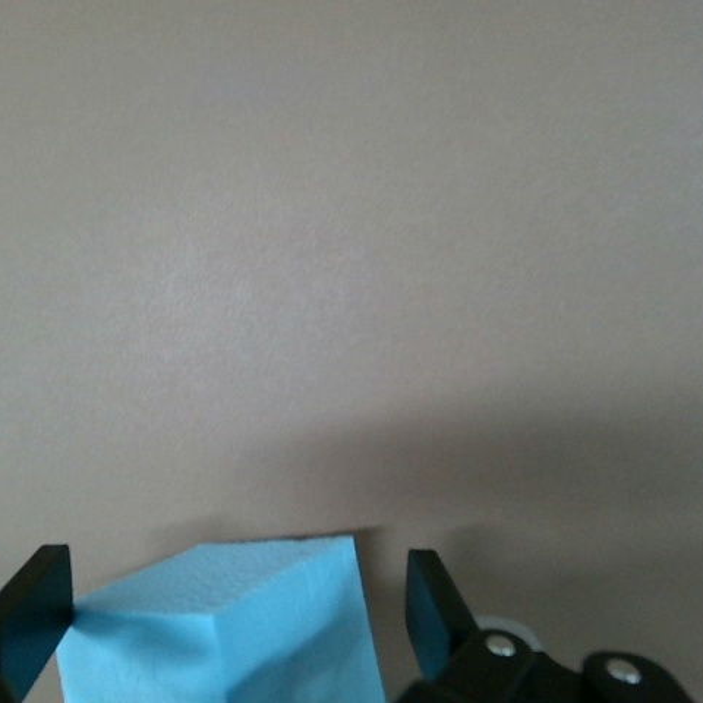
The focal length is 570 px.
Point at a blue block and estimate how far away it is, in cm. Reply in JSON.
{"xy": [242, 621], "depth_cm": 12.5}
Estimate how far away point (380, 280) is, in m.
0.182
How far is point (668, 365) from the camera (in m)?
0.167
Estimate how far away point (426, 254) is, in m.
0.180
